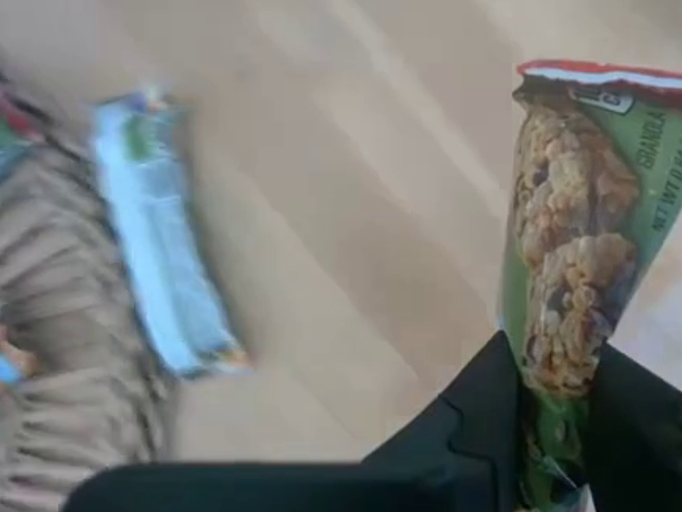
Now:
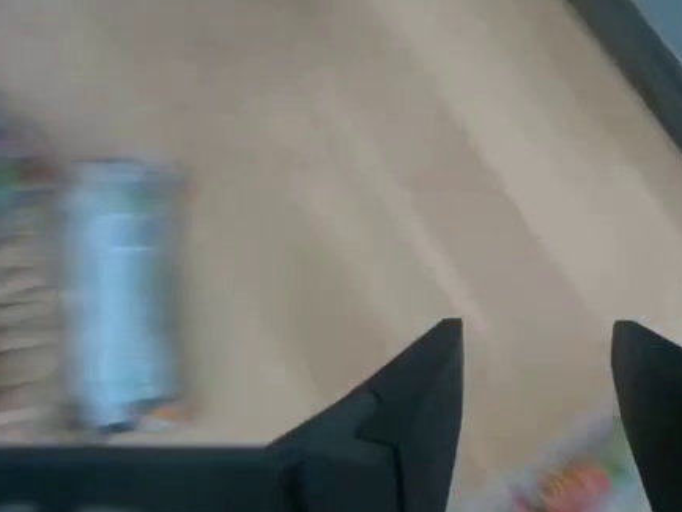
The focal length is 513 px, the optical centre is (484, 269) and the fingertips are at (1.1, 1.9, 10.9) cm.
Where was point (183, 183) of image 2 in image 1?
[189, 107]
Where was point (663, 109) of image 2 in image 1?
out of view
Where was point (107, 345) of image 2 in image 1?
[159, 300]
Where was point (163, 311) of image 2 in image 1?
[198, 250]
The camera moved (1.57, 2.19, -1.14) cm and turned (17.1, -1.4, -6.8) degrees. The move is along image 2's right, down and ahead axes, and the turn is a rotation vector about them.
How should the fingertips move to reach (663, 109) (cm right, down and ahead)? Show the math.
In image 1: out of view, so can't triangulate
Depth by eye ~ 30.4 cm
Right of the camera = (x - centre x) * depth / focal length = (663 - 484) * 30.4 / 513 = 10.6 cm
Down from the camera = (y - centre y) * depth / focal length = (109 - 269) * 30.4 / 513 = -9.5 cm
From the fingertips = (right, down, depth) - fingertips = (10.6, -9.5, 30.4) - (1.1, 1.9, 10.9) = (9.5, -11.4, 19.5) cm
Would closing now pinch that exact spot? no
